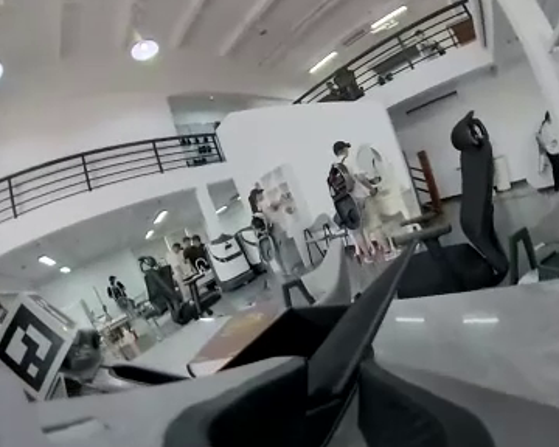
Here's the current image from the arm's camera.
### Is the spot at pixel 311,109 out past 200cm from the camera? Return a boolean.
True

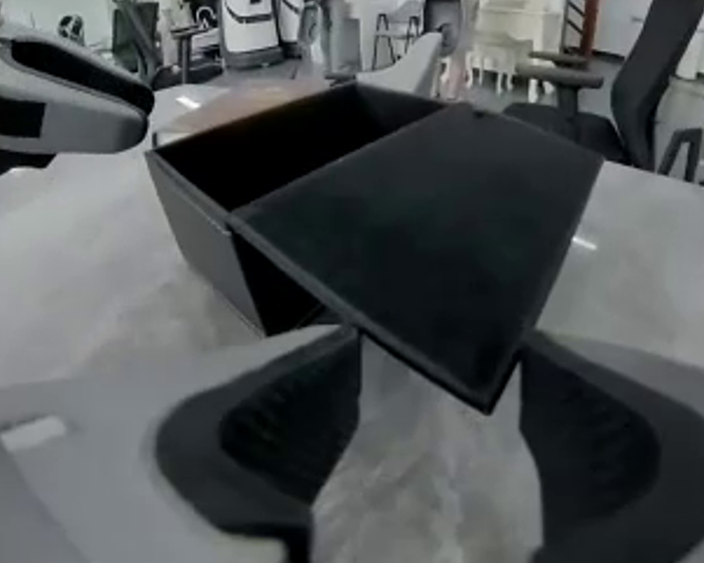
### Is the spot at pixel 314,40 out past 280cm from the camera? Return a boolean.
True

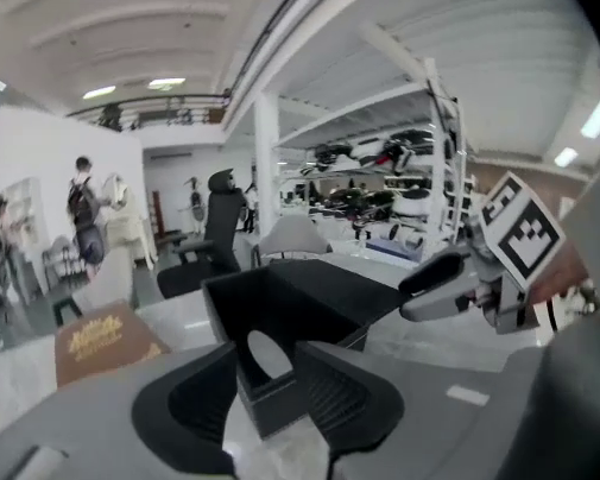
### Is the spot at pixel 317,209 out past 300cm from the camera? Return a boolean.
False

